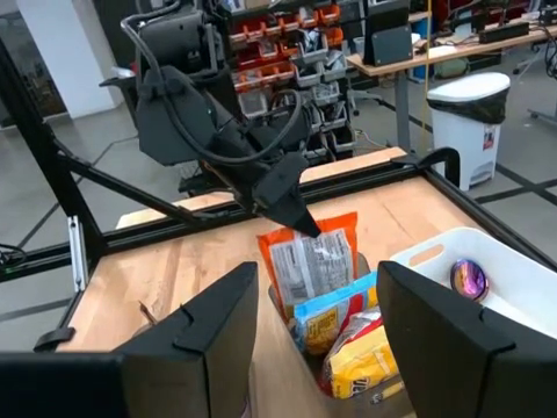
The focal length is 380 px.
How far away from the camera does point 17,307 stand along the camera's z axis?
2.189 meters

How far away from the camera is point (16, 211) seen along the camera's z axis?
132.58 inches

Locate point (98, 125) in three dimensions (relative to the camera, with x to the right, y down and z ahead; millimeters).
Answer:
(-2455, -1128, 5096)

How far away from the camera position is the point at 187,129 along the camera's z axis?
1.004 ft

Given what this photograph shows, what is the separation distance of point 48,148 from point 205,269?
369 millimetres

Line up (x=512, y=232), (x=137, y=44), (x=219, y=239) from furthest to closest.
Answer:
(x=219, y=239)
(x=512, y=232)
(x=137, y=44)

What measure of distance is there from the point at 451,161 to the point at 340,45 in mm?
1764

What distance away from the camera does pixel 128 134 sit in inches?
181.03

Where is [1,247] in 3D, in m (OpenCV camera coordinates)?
(-0.620, 0.087, 0.834)

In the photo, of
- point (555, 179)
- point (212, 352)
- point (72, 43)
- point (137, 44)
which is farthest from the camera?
point (72, 43)

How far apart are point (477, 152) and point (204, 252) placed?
79.33 inches

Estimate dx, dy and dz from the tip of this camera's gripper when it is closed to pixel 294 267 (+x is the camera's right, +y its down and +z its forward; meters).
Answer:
(0.007, 0.047, 0.316)

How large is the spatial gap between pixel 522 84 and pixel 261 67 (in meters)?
2.993

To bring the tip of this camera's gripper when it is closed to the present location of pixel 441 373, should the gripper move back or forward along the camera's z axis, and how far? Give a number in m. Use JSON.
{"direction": "back", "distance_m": 0.037}

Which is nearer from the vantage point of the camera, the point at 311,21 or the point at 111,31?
the point at 311,21

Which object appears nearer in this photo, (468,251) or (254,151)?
(254,151)

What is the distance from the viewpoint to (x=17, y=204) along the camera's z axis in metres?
3.503

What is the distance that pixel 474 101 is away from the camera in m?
2.021

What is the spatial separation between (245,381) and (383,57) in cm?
241.9

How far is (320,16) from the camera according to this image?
2272mm

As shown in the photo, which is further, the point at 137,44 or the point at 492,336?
the point at 137,44

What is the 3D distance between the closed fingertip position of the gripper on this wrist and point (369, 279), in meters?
0.307

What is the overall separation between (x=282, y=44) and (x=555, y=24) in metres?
1.725

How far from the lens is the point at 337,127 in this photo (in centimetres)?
242.2

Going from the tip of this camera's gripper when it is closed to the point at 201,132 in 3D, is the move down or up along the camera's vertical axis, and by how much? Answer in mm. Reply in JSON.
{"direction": "up", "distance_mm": 81}

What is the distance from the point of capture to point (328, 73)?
2.318m

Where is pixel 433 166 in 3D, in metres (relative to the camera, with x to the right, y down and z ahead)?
(0.341, -0.093, 0.822)
